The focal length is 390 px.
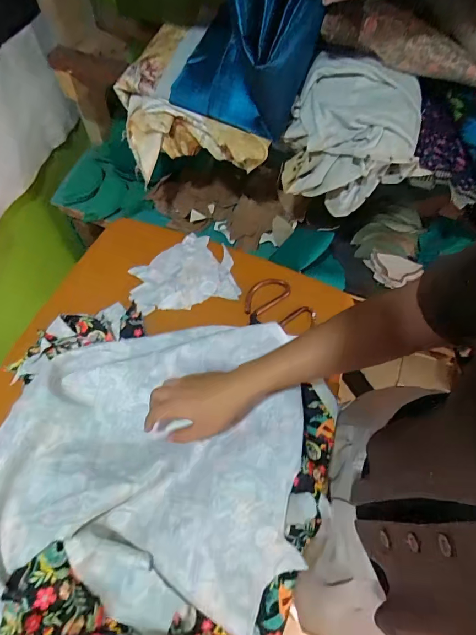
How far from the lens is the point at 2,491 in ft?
1.46

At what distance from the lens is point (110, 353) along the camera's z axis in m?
0.56

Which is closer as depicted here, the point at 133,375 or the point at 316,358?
the point at 316,358

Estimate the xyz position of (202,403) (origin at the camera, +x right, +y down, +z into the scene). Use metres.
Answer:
(-0.040, 0.097, 0.438)

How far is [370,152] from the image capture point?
51.1 cm

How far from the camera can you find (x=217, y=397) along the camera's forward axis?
1.432 feet

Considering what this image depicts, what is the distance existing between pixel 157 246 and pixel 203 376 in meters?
0.45

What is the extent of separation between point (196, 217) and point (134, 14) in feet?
1.35

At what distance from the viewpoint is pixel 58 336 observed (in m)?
0.58

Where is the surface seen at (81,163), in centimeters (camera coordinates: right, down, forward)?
(-35.2, -34.5, 86.2)

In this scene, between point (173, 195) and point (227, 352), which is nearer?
point (227, 352)

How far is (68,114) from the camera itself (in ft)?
2.80

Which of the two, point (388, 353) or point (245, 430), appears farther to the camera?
point (245, 430)

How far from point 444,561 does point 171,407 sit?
0.30 meters

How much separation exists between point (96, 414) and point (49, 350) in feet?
0.42

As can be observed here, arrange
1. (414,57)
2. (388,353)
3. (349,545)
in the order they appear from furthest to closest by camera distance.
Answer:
(414,57) → (349,545) → (388,353)

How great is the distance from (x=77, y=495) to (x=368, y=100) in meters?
0.62

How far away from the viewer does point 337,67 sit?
52.0 centimetres

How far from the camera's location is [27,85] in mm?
749

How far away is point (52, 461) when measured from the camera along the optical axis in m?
0.48

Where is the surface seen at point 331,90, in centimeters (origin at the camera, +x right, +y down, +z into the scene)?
(13.3, -32.1, 53.4)

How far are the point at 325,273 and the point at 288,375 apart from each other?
14.73 inches

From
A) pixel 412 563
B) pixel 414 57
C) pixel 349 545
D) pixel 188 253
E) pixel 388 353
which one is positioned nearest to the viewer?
pixel 412 563
